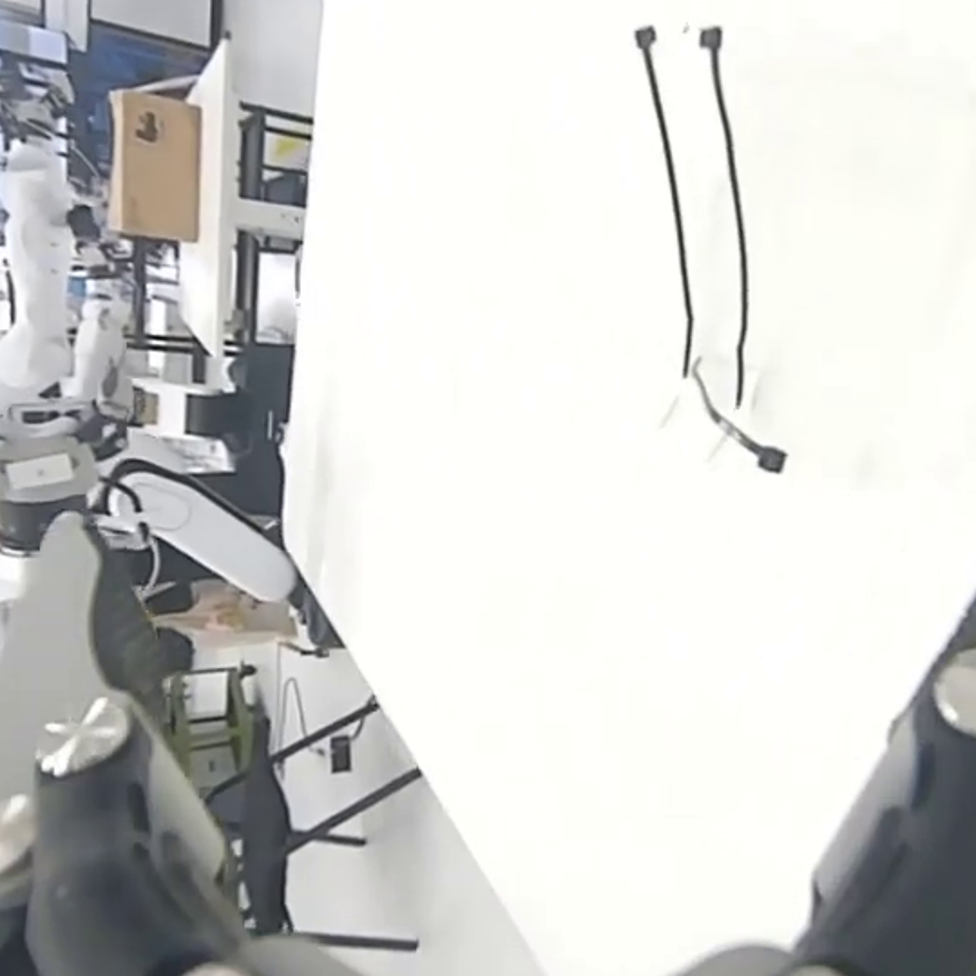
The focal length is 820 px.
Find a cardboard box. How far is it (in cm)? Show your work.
Position in the image: (158, 134)
Endpoints: (156, 93), (156, 238)
Apparent size = 238 - 93 = 145 px
Real size ~ 29.4 cm
Depth = focal length * real size / apparent size = 820 * 29.4 / 145 = 166.3 cm
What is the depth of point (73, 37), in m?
3.812
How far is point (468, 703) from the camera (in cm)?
44.9
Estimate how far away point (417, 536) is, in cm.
52.0
